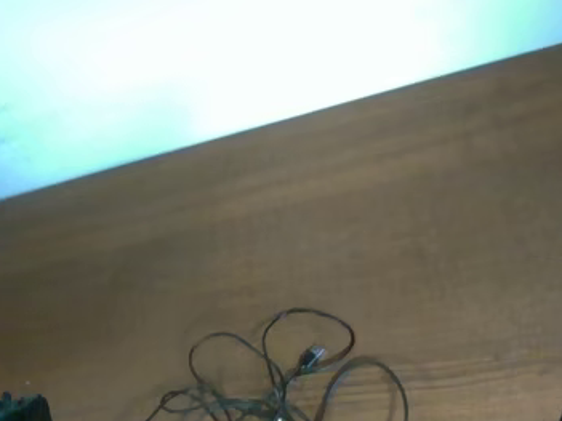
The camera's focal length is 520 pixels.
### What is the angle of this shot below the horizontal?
54°.

